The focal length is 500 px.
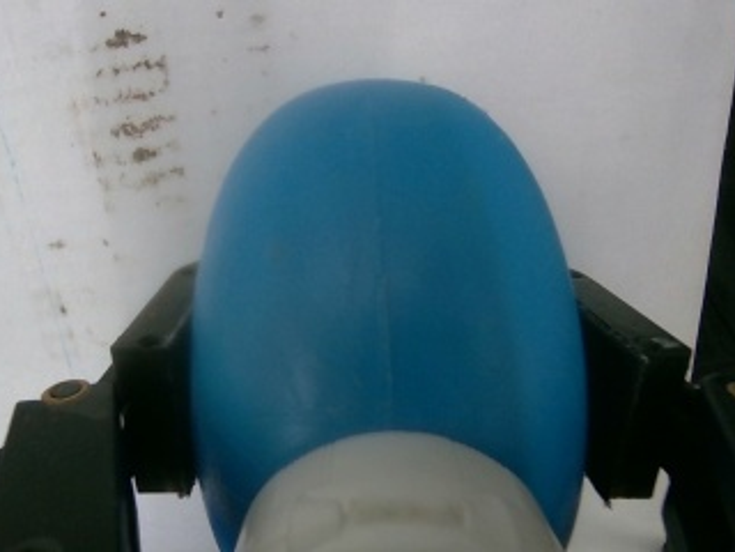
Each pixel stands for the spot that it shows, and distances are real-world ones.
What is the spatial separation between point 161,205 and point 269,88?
69 millimetres

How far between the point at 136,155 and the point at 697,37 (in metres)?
0.23

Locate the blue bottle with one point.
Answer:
(391, 300)

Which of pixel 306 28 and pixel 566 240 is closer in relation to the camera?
pixel 306 28

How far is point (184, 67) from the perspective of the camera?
196mm

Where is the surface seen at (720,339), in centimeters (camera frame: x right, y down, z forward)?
(25.0, 4.5, 37.5)

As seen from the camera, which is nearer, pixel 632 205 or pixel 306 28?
pixel 306 28

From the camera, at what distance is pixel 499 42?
198 mm

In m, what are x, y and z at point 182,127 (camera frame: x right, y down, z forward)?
(-0.077, -0.062, 0.202)

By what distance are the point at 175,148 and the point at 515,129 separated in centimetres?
14.1

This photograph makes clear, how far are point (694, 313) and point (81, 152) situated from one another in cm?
27.9

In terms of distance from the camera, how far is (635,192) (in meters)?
0.22

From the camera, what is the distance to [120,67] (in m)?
0.20

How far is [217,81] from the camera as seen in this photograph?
19.8cm

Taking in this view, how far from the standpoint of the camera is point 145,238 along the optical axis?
0.22 metres

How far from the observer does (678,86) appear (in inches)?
8.07

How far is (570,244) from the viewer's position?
223 millimetres
